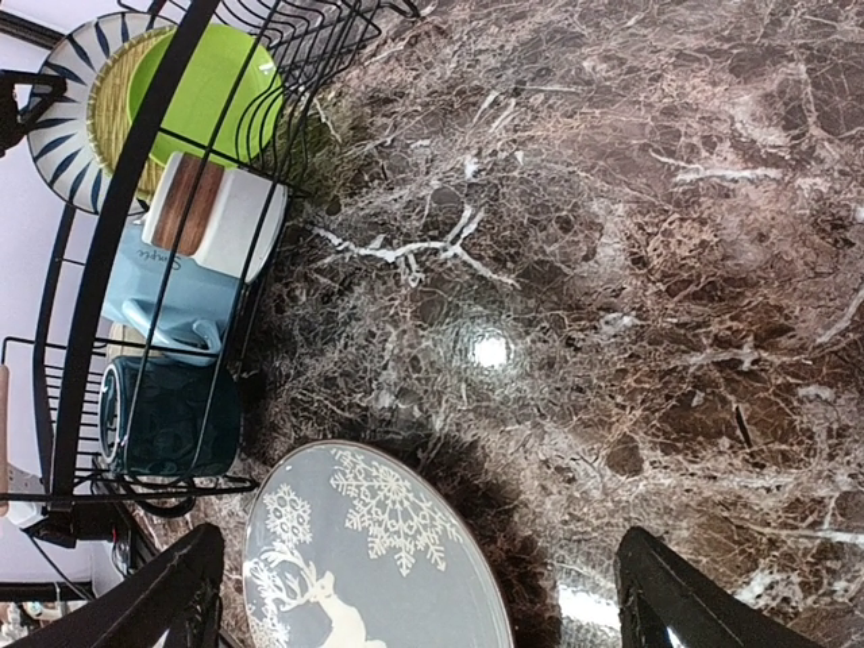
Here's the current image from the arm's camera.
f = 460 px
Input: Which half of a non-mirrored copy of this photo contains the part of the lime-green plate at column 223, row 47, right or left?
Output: Left.
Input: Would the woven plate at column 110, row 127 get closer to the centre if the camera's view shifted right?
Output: No.
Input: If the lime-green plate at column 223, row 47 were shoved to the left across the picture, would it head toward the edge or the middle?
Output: The edge.
